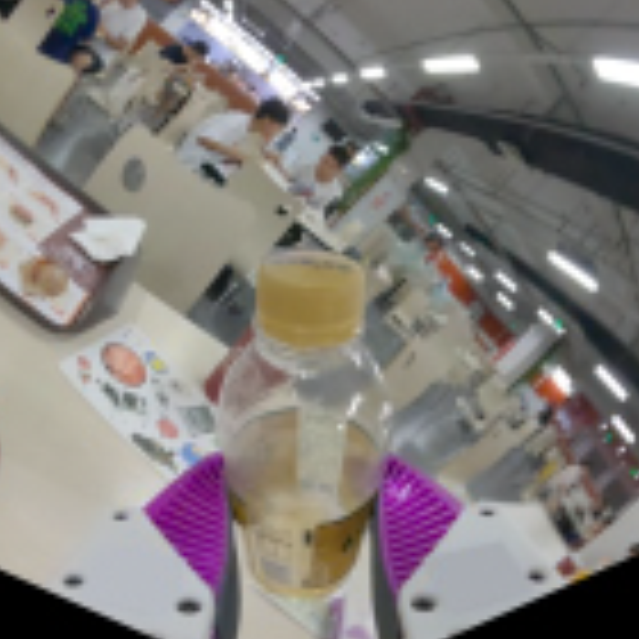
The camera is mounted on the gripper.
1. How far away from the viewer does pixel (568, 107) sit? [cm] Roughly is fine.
300 cm
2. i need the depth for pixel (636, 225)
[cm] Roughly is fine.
335 cm
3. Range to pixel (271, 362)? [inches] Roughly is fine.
4 in
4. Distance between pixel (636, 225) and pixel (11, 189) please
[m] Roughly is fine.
5.10 m
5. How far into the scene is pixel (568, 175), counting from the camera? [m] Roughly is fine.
3.36 m
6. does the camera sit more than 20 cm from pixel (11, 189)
yes
